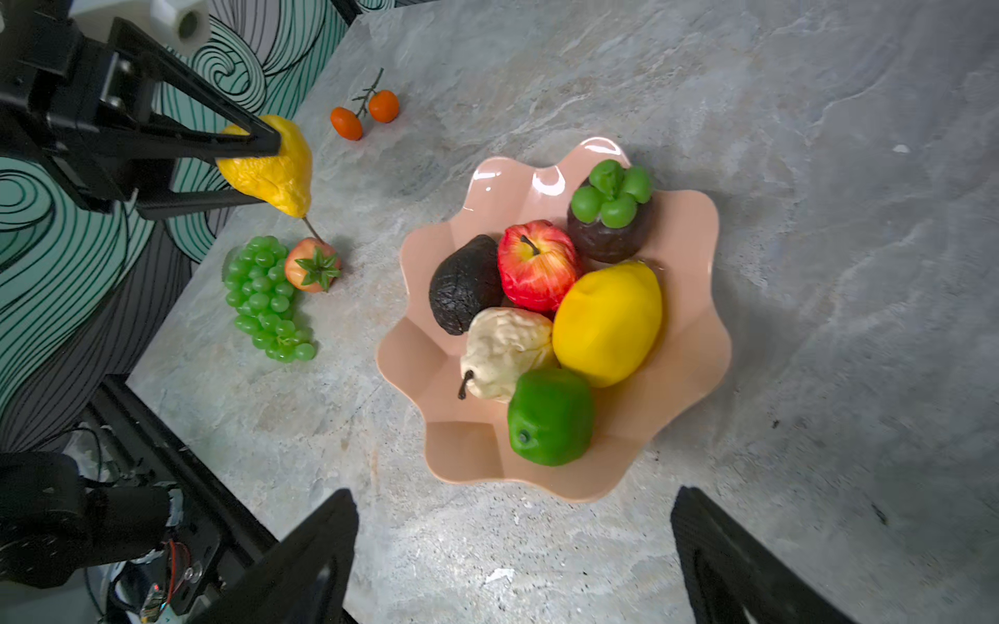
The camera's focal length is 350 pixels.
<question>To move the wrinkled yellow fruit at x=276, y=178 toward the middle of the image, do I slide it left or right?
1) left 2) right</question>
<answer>2) right</answer>
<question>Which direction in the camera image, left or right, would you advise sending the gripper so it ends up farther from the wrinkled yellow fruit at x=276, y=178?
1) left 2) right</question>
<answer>2) right</answer>
